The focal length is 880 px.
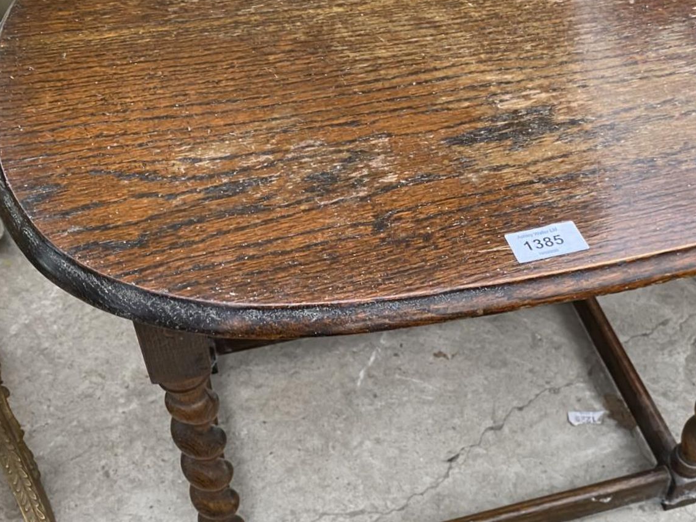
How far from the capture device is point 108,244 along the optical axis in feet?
2.07

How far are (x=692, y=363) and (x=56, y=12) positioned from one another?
39.2 inches

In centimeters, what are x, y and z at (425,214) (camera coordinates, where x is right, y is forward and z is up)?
(6, 66, 4)

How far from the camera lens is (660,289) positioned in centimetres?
140

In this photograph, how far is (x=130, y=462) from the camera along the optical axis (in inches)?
47.4

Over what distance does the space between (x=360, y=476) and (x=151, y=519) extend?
27 centimetres

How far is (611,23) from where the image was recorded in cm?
83

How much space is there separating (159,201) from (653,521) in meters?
0.81

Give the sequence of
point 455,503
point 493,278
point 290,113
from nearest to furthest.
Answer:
point 493,278, point 290,113, point 455,503

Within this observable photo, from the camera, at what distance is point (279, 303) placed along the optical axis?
1.98ft

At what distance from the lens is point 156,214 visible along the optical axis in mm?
652

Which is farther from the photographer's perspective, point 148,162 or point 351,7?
point 351,7

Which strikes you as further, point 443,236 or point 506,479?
point 506,479

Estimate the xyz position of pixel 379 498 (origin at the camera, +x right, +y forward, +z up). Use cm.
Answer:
(4, 116, -31)

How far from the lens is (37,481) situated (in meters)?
1.11

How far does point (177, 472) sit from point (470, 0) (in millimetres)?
718

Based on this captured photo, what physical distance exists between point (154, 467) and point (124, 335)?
0.24m

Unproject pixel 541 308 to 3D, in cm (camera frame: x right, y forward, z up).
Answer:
(32, 142, -8)

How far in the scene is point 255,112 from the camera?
2.42 feet

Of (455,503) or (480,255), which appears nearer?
(480,255)

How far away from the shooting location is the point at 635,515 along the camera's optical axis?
113 centimetres

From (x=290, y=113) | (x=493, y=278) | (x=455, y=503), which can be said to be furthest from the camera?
(x=455, y=503)

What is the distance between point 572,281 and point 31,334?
98cm
